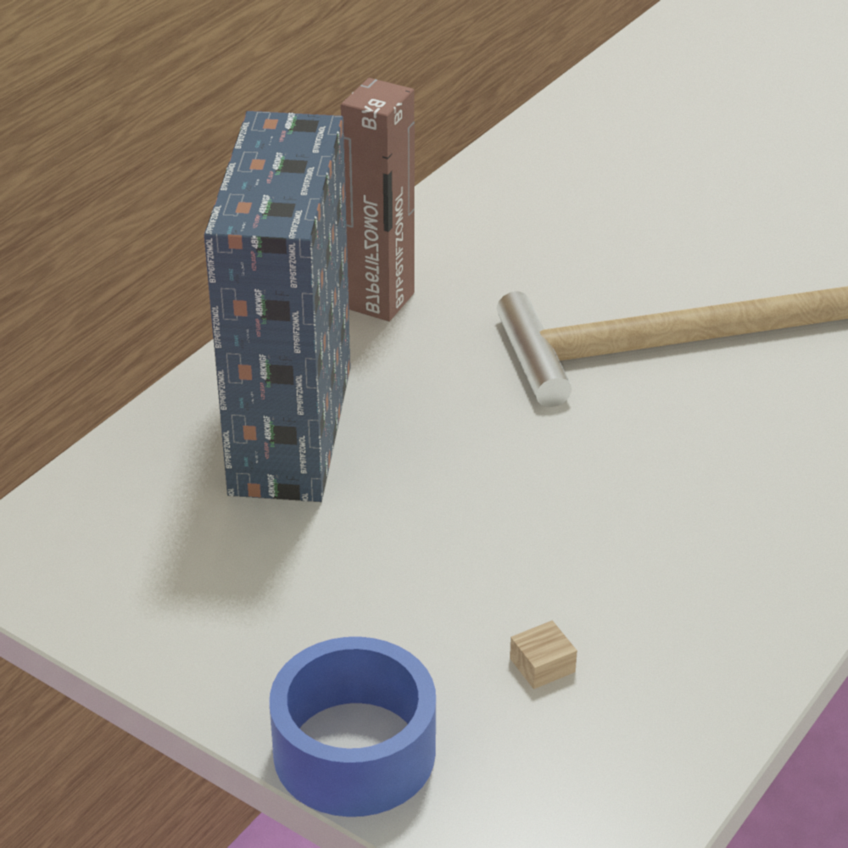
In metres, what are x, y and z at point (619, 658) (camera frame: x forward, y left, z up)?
(1.141, -0.122, -0.146)

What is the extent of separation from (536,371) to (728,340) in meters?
0.166

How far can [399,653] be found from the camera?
107.9 centimetres

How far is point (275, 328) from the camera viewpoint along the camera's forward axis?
116.0cm

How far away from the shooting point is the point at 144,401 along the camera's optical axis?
1.336 metres

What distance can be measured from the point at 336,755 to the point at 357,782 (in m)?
0.021

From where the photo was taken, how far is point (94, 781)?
1.884 m

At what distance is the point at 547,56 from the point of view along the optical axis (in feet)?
6.924

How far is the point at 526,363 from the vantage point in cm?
134.2

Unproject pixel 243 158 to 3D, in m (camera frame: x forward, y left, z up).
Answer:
(1.186, 0.117, 0.172)

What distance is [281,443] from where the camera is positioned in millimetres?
1221

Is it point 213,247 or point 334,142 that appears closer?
point 213,247

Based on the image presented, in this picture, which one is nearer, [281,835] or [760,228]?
[760,228]

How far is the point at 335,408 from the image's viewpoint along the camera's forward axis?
4.233 ft

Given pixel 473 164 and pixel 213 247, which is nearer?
pixel 213 247

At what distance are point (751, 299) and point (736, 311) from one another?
22mm

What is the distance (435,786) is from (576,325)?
0.432 m
